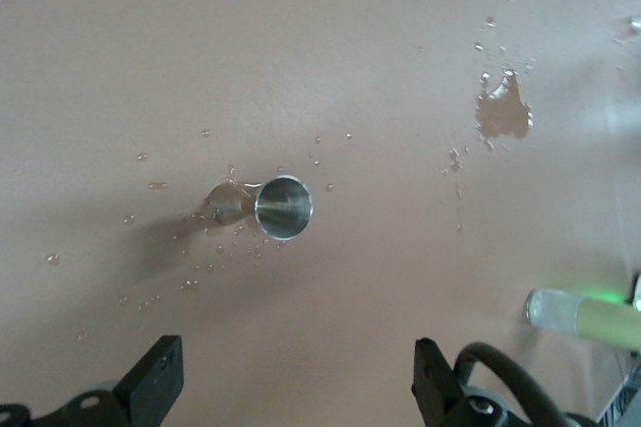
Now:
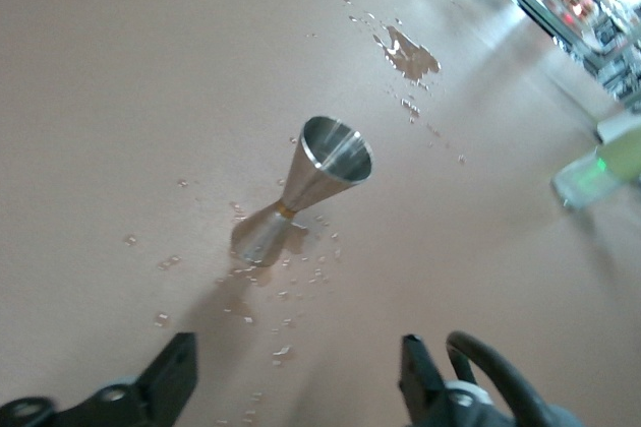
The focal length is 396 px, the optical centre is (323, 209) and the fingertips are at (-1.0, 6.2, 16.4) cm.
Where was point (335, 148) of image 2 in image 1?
[290, 203]
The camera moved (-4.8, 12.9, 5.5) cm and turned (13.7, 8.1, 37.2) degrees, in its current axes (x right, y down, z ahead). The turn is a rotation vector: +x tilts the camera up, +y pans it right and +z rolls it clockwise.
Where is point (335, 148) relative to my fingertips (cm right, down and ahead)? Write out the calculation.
In image 1: (290, 203)
Lens distortion: small
Without the rotation = (290, 203) rotated by (-13.7, -8.1, -37.2) degrees = (269, 334)
Shift in y = 334 − 148 = 186 px
Pixels from centre = 334 − 209 = 125 px
Depth = (focal length × move down − pixels from centre × move ahead) / shift = (396 × 12.9 − 125 × 5.5) / 186 = (5108.4 − 687.5) / 186 = 4420.9 / 186 = 23.8 cm
Right of the camera = (x − centre x) × depth / focal length = (335 − 323) × 23.8 / 396 = 0.7 cm
Down from the camera = (y − centre y) × depth / focal length = (148 − 209) × 23.8 / 396 = -3.7 cm
Offset = (right, down, depth) − fingertips = (0.7, -3.7, 23.8) − (-1.0, 6.2, 16.4) = (1.7, -9.9, 7.4) cm
Between the fingers? no
